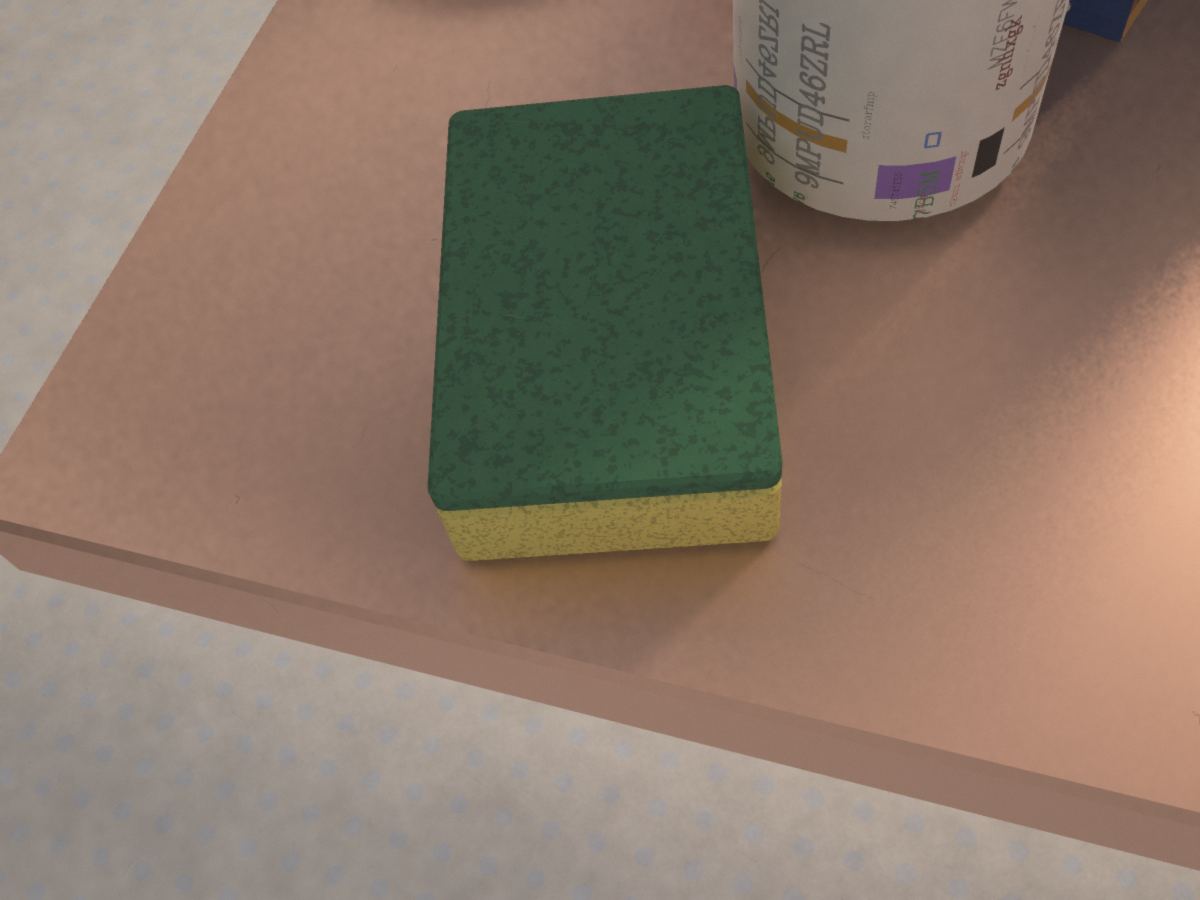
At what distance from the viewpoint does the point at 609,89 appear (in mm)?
315

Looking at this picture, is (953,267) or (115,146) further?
(115,146)

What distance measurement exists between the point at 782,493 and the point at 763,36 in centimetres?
9.6

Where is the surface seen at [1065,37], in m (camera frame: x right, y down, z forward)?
(0.119, -0.106, 0.308)

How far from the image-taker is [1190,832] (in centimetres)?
21.3

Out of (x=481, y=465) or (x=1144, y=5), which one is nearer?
(x=481, y=465)

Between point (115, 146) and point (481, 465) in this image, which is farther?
point (115, 146)

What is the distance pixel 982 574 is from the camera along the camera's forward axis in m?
0.236

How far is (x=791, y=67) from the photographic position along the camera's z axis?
25.0 cm

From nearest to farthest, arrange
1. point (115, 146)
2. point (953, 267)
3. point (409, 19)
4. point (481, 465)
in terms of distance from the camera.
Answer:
1. point (481, 465)
2. point (953, 267)
3. point (409, 19)
4. point (115, 146)

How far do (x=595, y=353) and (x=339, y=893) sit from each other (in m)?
0.962

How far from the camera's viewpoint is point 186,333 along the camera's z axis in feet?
0.945

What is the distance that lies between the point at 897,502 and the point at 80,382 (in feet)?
0.621

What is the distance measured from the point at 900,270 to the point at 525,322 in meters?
0.091

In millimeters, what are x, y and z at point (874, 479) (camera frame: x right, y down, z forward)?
(57, 6, 249)

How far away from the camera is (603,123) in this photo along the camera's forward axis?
0.882ft

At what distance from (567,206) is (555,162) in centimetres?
1.3

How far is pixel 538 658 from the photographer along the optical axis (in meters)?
0.238

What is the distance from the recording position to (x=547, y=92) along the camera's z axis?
31.7cm

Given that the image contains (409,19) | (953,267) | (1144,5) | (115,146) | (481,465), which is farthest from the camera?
(115,146)

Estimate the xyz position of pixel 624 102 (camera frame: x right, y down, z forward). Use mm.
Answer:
(6, -79, 272)

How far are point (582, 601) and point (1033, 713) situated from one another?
0.288 ft

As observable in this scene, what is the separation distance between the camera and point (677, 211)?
0.254 meters
